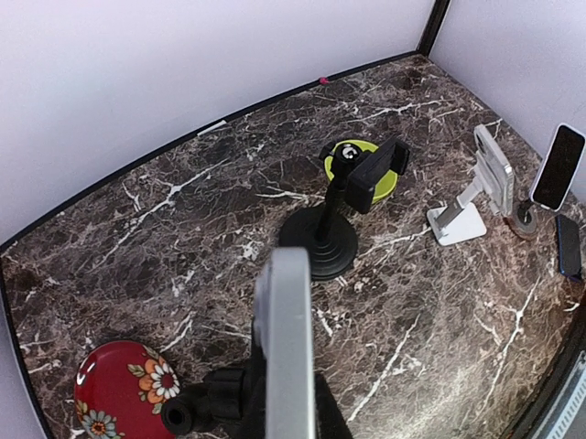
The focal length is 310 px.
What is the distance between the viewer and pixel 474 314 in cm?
40.4

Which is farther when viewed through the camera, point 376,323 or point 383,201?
point 383,201

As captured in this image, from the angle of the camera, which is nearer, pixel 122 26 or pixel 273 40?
pixel 122 26

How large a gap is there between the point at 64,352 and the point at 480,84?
3.620ft

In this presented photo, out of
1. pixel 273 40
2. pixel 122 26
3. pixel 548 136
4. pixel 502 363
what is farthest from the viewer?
pixel 548 136

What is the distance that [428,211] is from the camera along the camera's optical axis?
0.478 meters

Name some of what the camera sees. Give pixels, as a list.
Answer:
- empty clamp stand (341, 219)

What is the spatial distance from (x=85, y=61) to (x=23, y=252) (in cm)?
33.4

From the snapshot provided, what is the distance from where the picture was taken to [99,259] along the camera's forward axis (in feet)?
1.369

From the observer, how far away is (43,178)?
41.6cm

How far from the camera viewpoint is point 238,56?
1.629ft

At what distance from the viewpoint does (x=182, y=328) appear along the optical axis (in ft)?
1.247

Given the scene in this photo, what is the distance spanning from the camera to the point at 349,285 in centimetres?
42.2

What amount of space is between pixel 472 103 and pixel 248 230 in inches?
25.16

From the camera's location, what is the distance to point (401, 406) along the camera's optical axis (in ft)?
1.119

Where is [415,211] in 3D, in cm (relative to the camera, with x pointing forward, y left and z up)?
(48.7, -21.3, 1.5)

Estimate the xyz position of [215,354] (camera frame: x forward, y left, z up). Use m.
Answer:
(0.368, 0.089, -0.169)

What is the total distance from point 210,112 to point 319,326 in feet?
1.391
